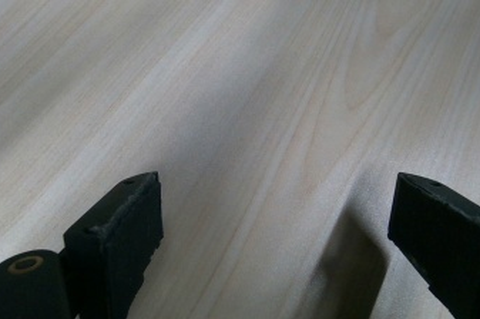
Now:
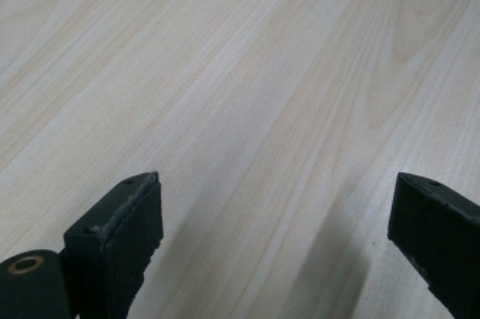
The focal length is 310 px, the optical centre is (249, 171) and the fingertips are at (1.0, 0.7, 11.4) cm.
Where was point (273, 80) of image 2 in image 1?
[244, 59]
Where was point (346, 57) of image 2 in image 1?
[324, 33]
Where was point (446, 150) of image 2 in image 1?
[429, 132]
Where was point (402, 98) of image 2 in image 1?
[384, 77]
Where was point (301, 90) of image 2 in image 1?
[274, 69]
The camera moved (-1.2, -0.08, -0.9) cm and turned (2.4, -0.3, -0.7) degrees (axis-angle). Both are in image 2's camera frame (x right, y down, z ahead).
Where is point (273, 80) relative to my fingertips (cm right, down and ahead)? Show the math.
Match in image 1: (244, 59)
Lens distortion: small
With the camera's turn undone = (244, 59) rotated by (-2.4, 0.3, 0.7) degrees = (247, 73)
Disparity in x = 247 - 273 = -26 px
Pixels from centre = 247 - 249 = -2 px
Depth = (focal length * move right - pixels from centre * move ahead) / disparity = (310 * (-1.2) - (-2) * (-0.9)) / (-26) = (-372 - 1.8) / (-26) = -373.8 / (-26) = 14.4 cm
Right of the camera = (x - centre x) * depth / focal length = (273 - 249) * 14.4 / 310 = 1.1 cm
Down from the camera = (y - centre y) * depth / focal length = (80 - 171) * 14.4 / 310 = -4.2 cm
From the fingertips = (right, down, depth) - fingertips = (1.1, -4.2, 14.4) - (1.0, 0.7, 11.4) = (0.1, -4.9, 3.0) cm
If I closed now, would that point be between the fingertips? no
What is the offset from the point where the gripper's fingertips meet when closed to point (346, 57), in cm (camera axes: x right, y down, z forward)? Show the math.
Match in image 1: (324, 33)
Lens distortion: small
With the camera's turn undone = (324, 33) rotated by (-2.4, 0.3, 0.7) degrees = (326, 49)
Disparity in x = 326 - 346 = -20 px
Pixels from centre = 326 - 249 = 77 px
Depth = (focal length * move right - pixels from centre * move ahead) / disparity = (310 * (-1.2) - 77 * (-0.9)) / (-20) = (-372 - (-69.3)) / (-20) = -302.7 / (-20) = 15.1 cm
Right of the camera = (x - centre x) * depth / focal length = (346 - 249) * 15.1 / 310 = 4.7 cm
Down from the camera = (y - centre y) * depth / focal length = (57 - 171) * 15.1 / 310 = -5.6 cm
From the fingertips = (right, down, depth) - fingertips = (4.7, -5.6, 15.1) - (1.0, 0.7, 11.4) = (3.7, -6.3, 3.7) cm
If I closed now, would that point be between the fingertips? no
